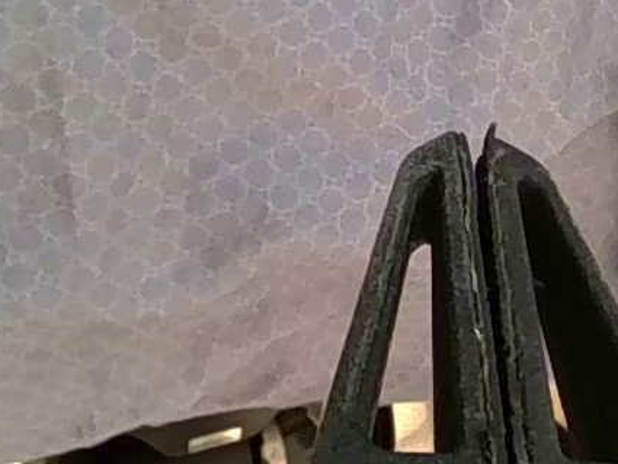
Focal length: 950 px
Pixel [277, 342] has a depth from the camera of 26.7 centimeters.
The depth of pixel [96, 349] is 23.8 centimeters.
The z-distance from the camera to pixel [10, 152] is 19.3 centimeters.
